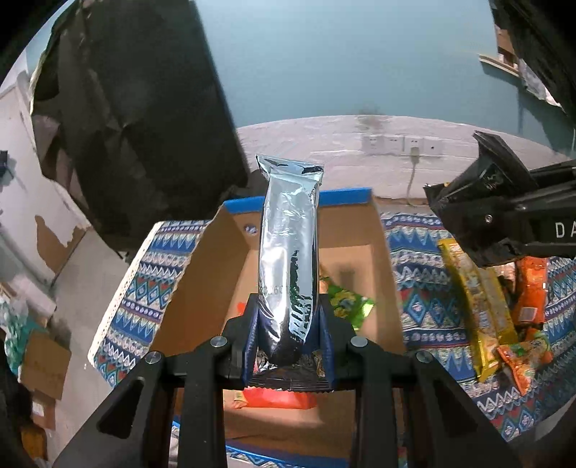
**Question:** Any idea how wide the long silver foil snack pack at pixel 288,236 is?
**Answer:** 1.2 inches

**Question:** What is the distance between the camera and the cardboard box at pixel 220,273?
Options: 12.7 inches | 69.9 inches | 39.6 inches | 22.4 inches
**Answer:** 12.7 inches

**Question:** Let me know the depth of the long silver foil snack pack at pixel 288,236.
Options: 2.2 inches | 1.0 inches | 4.5 inches | 0.5 inches
**Answer:** 4.5 inches

